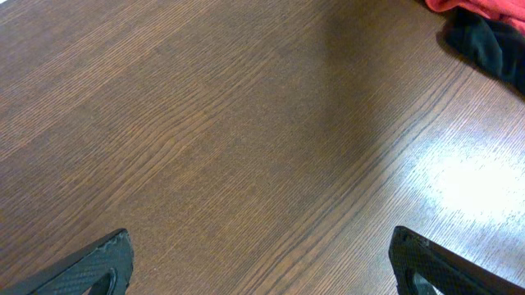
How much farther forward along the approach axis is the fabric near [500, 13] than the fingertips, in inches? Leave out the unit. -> 10.9
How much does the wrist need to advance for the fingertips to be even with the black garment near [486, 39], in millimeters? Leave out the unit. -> 260
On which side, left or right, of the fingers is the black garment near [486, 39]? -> right
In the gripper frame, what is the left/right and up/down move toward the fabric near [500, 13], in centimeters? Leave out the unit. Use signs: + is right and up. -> +27.8, +7.8
